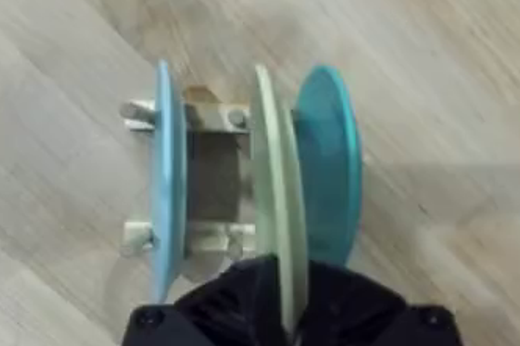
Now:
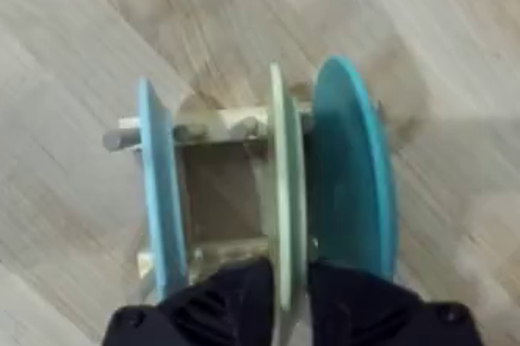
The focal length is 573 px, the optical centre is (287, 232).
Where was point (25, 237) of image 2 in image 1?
[27, 226]
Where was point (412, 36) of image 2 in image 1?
[362, 39]
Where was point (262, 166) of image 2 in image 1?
[243, 157]
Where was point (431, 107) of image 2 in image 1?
[381, 98]
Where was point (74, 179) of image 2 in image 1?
[71, 171]
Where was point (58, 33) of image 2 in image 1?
[55, 43]
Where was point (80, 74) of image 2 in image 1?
[75, 78]
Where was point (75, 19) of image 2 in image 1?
[70, 30]
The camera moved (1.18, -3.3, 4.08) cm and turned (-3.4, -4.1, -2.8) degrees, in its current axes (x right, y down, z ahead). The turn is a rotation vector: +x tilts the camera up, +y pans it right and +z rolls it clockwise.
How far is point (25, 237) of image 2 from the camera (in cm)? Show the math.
Match in image 1: (27, 226)
Lens distortion: small
With the camera's turn undone = (27, 226) rotated by (3.4, 4.1, 2.8) degrees = (76, 181)
Shift in y = 181 - 237 = -56 px
Pixels from centre = 181 - 232 = -51 px
Depth = (focal length * move down - pixels from centre * move ahead) / shift = (573 * (-3.3) - (-51) * 4.08) / (-56) = (-1890.9 - (-208.08)) / (-56) = -1682.82 / (-56) = 30.1 cm
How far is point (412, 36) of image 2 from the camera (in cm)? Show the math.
Match in image 1: (362, 39)
Lens distortion: small
With the camera's turn undone = (362, 39) rotated by (3.4, 4.1, 2.8) degrees = (417, 3)
Shift in y = 3 - 36 = -33 px
Pixels from centre = 3 - 232 = -229 px
Depth = (focal length * move down - pixels from centre * move ahead) / shift = (573 * (-3.3) - (-229) * 4.08) / (-33) = (-1890.9 - (-934.32)) / (-33) = -956.58 / (-33) = 29.0 cm
